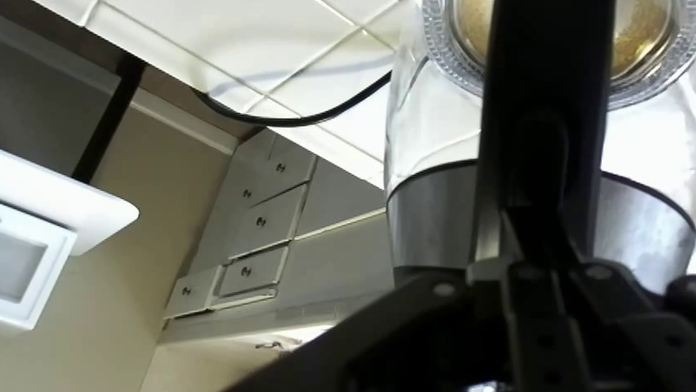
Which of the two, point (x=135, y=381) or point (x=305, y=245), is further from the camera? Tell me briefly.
Point (x=135, y=381) is deeper.
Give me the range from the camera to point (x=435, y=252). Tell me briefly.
Maybe 0.23 m.
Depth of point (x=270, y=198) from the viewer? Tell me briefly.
Roughly 2.09 m.
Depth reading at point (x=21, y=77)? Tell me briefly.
I'd estimate 2.30 m.
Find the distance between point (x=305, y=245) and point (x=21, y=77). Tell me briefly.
Straight line: 1.33 m.
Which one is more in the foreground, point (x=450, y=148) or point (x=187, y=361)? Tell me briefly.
Point (x=450, y=148) sits closer.
